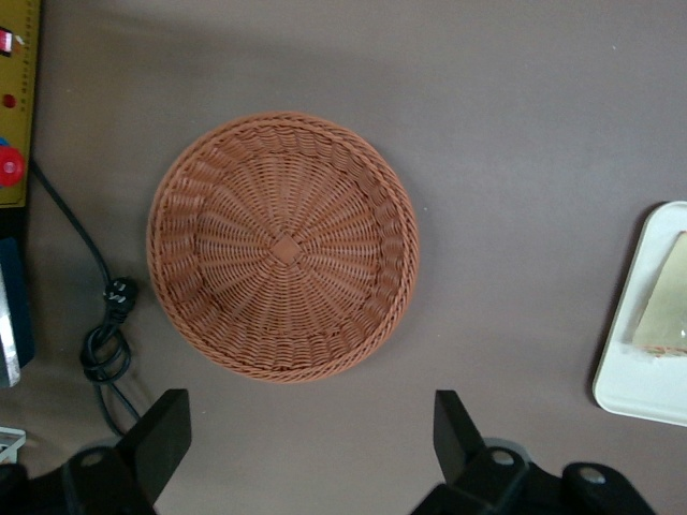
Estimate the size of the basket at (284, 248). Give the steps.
True size ≈ 29.1 cm
Edge pixels: (147, 247), (418, 247)
Size in pixels = 418 - 147 = 271 px
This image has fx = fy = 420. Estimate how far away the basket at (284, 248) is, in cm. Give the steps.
Depth = focal length * true size / size in pixels = 420 * 29.1 / 271 = 45.1 cm
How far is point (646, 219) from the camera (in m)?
0.477
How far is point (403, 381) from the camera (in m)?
0.526
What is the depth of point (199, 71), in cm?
46.6
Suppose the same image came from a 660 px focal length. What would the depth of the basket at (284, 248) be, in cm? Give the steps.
Depth = focal length * true size / size in pixels = 660 * 29.1 / 271 = 70.9 cm
